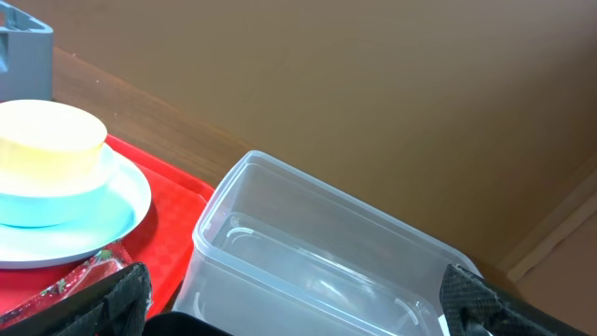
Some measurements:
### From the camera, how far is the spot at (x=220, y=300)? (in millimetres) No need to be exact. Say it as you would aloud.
Two hundred twenty-two millimetres

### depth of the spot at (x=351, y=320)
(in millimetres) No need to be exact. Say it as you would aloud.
Two hundred twelve millimetres

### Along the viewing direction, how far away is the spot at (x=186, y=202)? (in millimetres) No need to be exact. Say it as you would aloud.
Three hundred eighty-six millimetres

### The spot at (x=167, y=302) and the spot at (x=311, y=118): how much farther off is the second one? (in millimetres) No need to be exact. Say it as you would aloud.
Three hundred thirty-two millimetres

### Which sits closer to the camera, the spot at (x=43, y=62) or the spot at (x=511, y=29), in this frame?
The spot at (x=43, y=62)

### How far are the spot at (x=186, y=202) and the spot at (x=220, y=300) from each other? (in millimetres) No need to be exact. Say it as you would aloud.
One hundred ninety-two millimetres

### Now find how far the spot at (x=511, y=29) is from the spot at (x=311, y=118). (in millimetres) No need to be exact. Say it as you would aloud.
Three hundred sixty-nine millimetres

